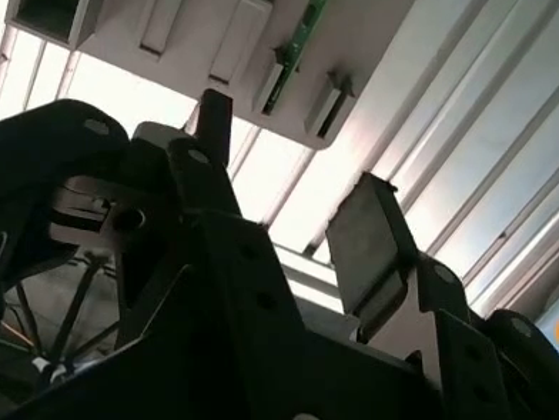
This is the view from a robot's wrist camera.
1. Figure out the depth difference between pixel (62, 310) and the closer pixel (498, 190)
Approximately 1120 mm.
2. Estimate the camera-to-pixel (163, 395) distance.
Approximately 71 mm.
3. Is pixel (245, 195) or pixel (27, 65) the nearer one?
Pixel (27, 65).
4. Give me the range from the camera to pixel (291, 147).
Approximately 373 mm.
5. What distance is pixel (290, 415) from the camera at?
Approximately 68 mm.
